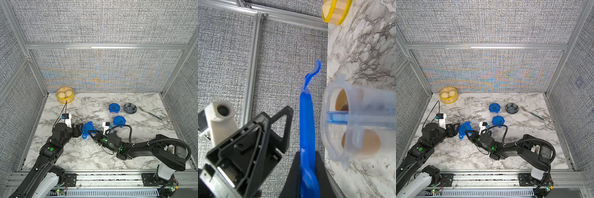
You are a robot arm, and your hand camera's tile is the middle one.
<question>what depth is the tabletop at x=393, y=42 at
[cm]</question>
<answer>approximately 19 cm</answer>
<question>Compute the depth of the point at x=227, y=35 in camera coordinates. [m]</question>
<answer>approximately 0.61 m</answer>
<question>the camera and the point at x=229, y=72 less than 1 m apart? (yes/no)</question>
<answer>yes</answer>
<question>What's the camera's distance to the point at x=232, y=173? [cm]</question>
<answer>approximately 13 cm</answer>
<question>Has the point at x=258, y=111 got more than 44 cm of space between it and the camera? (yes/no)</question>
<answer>yes</answer>
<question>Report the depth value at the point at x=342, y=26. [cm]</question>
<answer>approximately 42 cm</answer>
